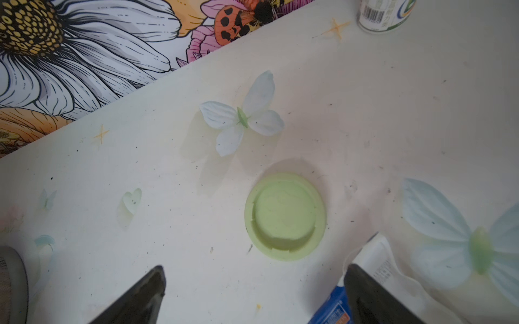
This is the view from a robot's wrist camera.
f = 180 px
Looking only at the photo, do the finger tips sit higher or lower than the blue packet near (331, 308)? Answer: higher
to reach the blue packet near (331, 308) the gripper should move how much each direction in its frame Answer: 59 mm right; 64 mm down; 19 mm forward
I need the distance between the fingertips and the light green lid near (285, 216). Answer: 97 mm
